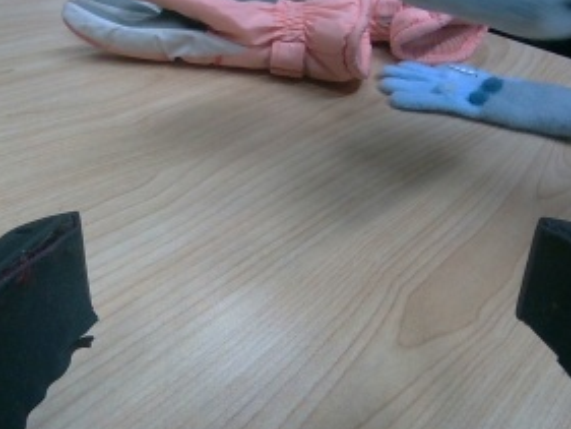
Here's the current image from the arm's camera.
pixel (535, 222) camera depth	0.211m
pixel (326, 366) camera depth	0.140m
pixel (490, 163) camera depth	0.248m
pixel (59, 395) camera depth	0.122m
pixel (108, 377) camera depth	0.128m
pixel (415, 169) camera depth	0.235m
